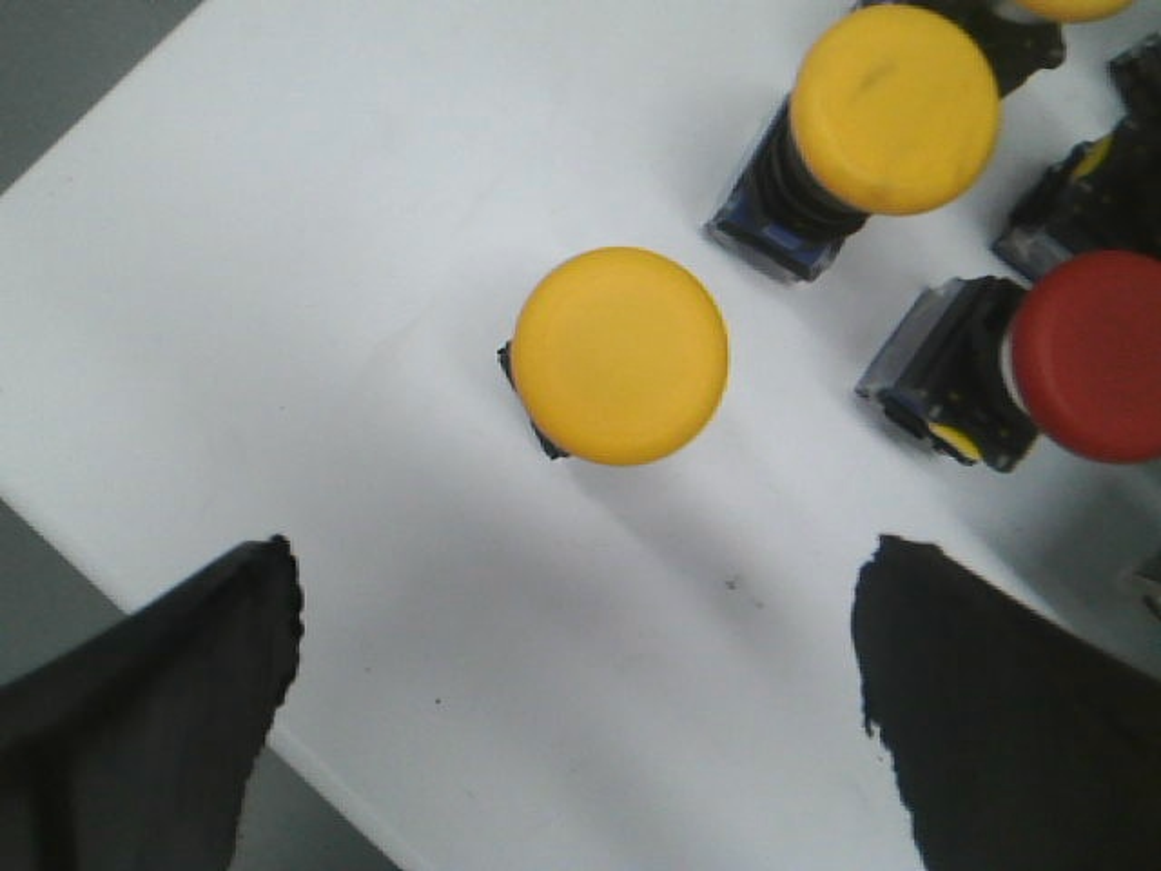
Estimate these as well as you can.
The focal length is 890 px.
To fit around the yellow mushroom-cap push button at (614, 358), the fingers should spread 0.037 metres.
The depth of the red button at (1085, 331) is 0.159 metres.
